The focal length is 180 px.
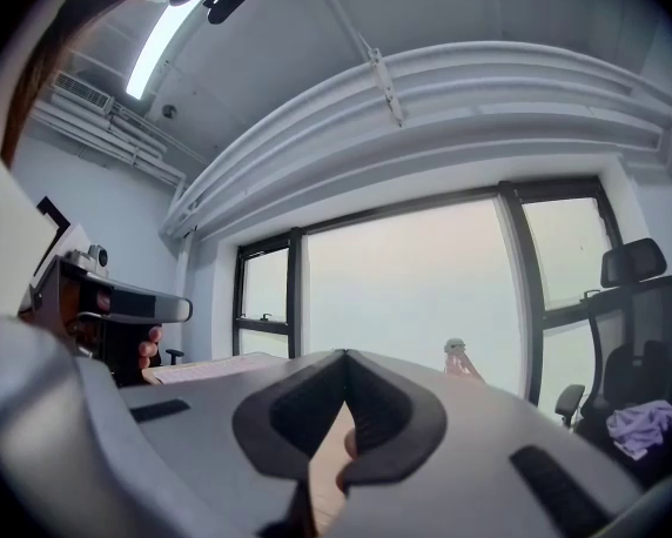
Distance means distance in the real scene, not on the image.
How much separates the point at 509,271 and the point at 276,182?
1.777 m

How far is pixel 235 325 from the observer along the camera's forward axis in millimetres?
1858

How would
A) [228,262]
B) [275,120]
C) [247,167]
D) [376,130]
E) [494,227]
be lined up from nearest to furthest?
[275,120]
[376,130]
[494,227]
[247,167]
[228,262]

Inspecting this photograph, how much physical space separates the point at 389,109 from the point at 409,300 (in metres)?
1.112

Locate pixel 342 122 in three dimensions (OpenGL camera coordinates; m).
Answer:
(0.025, 0.782, -0.780)

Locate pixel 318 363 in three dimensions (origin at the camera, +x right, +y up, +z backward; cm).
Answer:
(-1.0, -5.2, -9.1)

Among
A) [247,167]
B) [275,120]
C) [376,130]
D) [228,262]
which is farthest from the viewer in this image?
[228,262]

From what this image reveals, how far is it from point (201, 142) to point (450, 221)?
328.3cm

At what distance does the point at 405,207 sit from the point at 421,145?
429 millimetres

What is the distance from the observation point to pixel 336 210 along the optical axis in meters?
1.313

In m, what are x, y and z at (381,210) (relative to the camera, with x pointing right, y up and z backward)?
(0.334, 0.433, -1.247)

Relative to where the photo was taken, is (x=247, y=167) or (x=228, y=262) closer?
(x=247, y=167)

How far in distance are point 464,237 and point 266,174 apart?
1421 mm

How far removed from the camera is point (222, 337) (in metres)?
1.725

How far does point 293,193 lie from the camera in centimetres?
130.8

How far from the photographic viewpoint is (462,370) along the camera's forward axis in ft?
1.755

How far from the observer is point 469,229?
97.0 centimetres

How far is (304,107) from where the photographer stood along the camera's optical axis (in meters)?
0.673

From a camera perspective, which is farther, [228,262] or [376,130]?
[228,262]

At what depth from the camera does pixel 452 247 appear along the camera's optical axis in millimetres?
1009

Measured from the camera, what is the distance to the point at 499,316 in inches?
31.35

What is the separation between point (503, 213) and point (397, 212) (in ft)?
2.410
